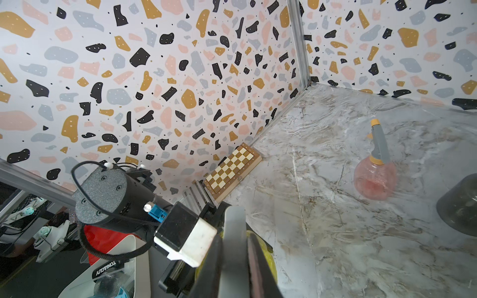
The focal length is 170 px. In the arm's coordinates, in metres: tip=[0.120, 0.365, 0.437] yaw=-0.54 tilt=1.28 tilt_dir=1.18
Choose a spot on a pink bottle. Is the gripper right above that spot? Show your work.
Pink bottle: pixel (375, 178)
Where the gripper would land: (236, 243)
Gap right in the image ≈ 0.191 m
Gap up in the image ≈ 0.197 m
Image right, in the arm's axes = (cos(yaw), sin(yaw)) = (cos(-0.54), sin(-0.54)) = (0.858, -0.514)
Image up, in the arm's axes = (-sin(yaw), cos(yaw)) = (0.514, 0.858)
Move = gap right × image right + gap up × image up = 0.191 × (0.858, -0.514) + 0.197 × (0.514, 0.858) = (0.265, 0.071) m
Target = tip + move = (0.120, 0.365) + (0.265, 0.071) = (0.385, 0.436) m
Length of the move = √(0.265² + 0.071²) = 0.274 m
Lined up (within 0.02 m)? 0.274 ≥ 0.02, so no
